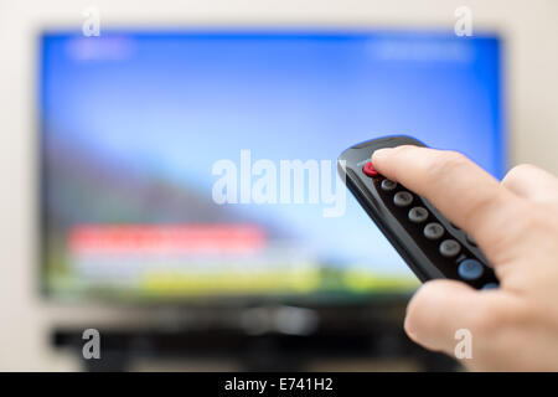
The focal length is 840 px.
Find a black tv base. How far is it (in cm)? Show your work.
Pixel: (249, 350)
Edges: (52, 343), (458, 365)
Apparent size = sqrt((458 - 52)^2 + (365 - 343)^2) = 407 px
True size: about 82.0 cm
Distance = focal length * true size / apparent size = 840 * 82.0 / 407 = 169.2 cm
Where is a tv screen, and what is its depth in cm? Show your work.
Pixel: (239, 156)
Edges: (42, 197), (500, 104)
Apparent size = sqrt((500 - 42)^2 + (197 - 104)^2) = 467 px
True size: about 94.0 cm
Distance = focal length * true size / apparent size = 840 * 94.0 / 467 = 169.1 cm
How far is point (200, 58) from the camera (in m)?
1.703
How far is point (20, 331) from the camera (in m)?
1.862
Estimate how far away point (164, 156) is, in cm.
168.6
